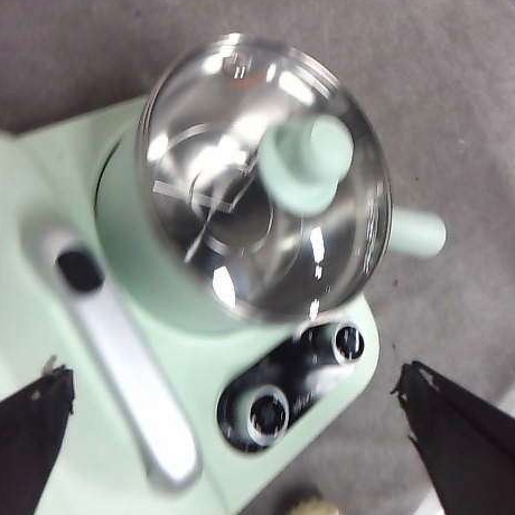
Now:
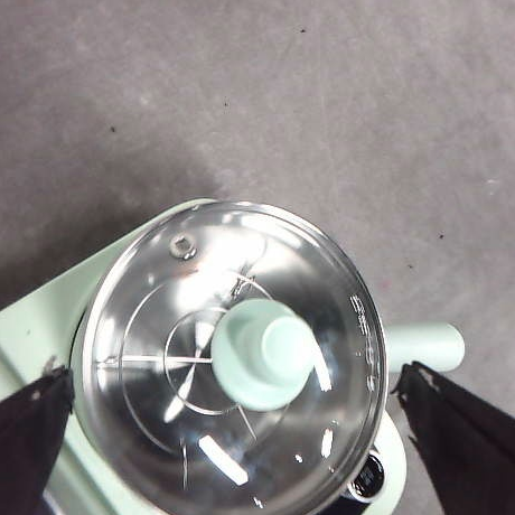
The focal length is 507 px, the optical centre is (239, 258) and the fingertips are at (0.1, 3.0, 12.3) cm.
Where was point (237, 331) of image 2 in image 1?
[284, 138]
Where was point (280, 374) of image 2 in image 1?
[328, 166]
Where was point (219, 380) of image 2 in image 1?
[266, 184]
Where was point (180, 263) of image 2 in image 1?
[229, 83]
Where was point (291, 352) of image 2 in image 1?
[338, 144]
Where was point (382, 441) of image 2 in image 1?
[362, 318]
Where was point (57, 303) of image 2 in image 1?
[88, 139]
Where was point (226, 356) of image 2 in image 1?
[273, 160]
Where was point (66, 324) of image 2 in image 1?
[94, 160]
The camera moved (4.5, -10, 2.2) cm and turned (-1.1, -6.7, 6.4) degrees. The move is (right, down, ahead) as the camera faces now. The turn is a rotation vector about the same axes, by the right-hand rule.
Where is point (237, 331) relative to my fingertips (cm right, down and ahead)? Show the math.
Match in image 1: (284, 138)
Lens distortion: small
Corrected for the turn = (284, 138) rotated by (1.1, 6.7, -6.4) degrees = (330, 118)
Shift in y = 118 - 331 = -213 px
Pixels from centre = 118 - 258 = -140 px
Depth = (focal length · move down - pixels from centre · move ahead) / shift = (507 · (-10) - (-140) · 2.2) / (-213) = (-5070 - (-308)) / (-213) = -4762 / (-213) = 22.4 cm
Right of the camera = (x - centre x) · depth / focal length = (237 - 239) · 22.4 / 507 = -0.1 cm
Down from the camera = (y - centre y) · depth / focal length = (331 - 258) · 22.4 / 507 = 3.2 cm
From the fingertips = (right, down, depth) - fingertips = (-0.1, 3.2, 22.4) - (0.1, 3.0, 12.3) = (-0.2, 0.2, 10.1) cm
Between the fingers? no
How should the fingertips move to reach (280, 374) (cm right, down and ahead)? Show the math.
Match in image 1: (328, 166)
Lens distortion: small
Corrected for the turn = (328, 166) rotated by (1.1, 6.7, -6.4) degrees = (379, 140)
Shift in y = 140 - 374 = -234 px
Pixels from centre = 140 - 258 = -118 px
Depth = (focal length · move down - pixels from centre · move ahead) / shift = (507 · (-10) - (-118) · 2.2) / (-234) = (-5070 - (-259.6)) / (-234) = -4810.4 / (-234) = 20.6 cm
Right of the camera = (x - centre x) · depth / focal length = (280 - 239) · 20.6 / 507 = 1.7 cm
Down from the camera = (y - centre y) · depth / focal length = (374 - 258) · 20.6 / 507 = 4.7 cm
From the fingertips = (right, down, depth) - fingertips = (1.7, 4.7, 20.6) - (0.1, 3.0, 12.3) = (1.6, 1.7, 8.3) cm
Between the fingers? no
